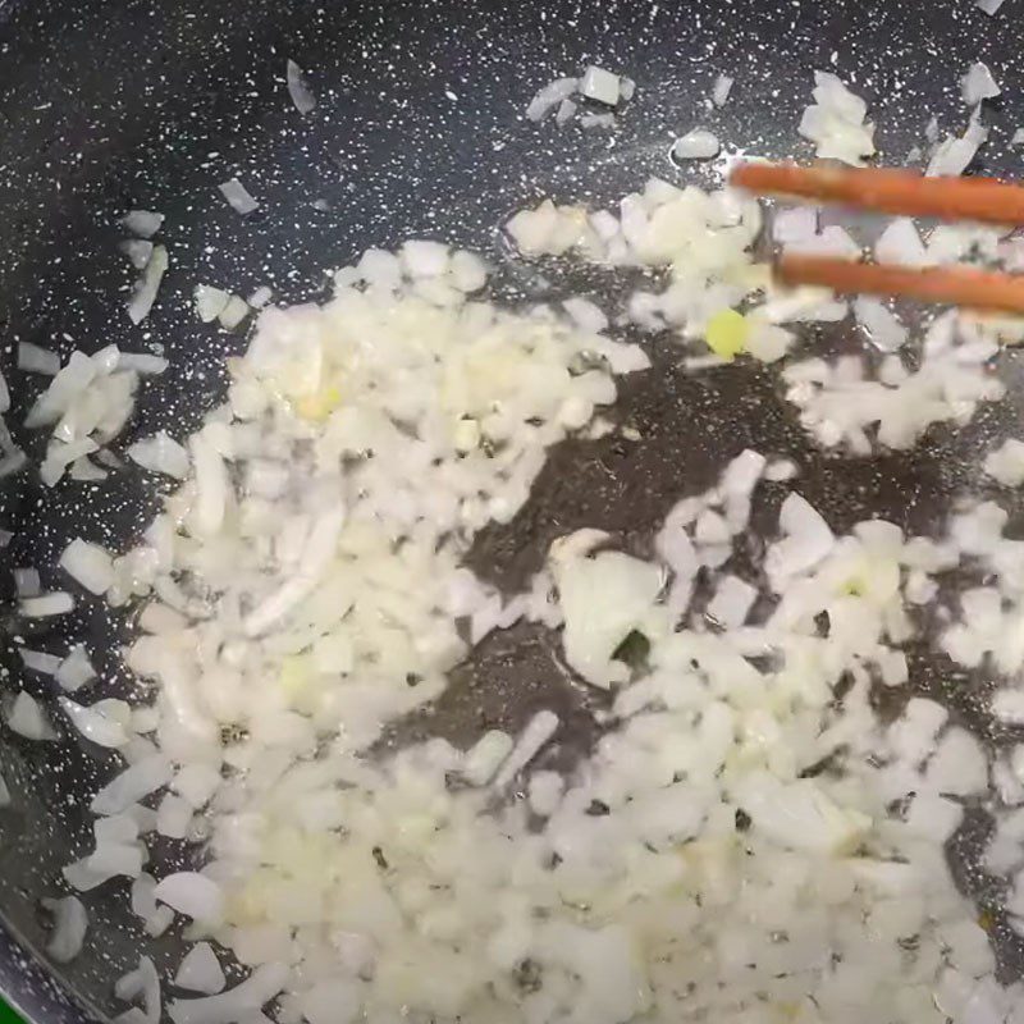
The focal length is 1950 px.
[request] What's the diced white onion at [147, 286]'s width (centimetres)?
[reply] about 0.5 centimetres
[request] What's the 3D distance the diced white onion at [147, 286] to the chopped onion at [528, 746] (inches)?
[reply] about 4.8 inches
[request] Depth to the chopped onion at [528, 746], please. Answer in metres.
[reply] about 0.375 metres
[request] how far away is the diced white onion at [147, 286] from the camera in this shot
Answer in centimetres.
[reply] about 39.6 centimetres
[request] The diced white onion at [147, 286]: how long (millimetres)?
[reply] about 17 millimetres
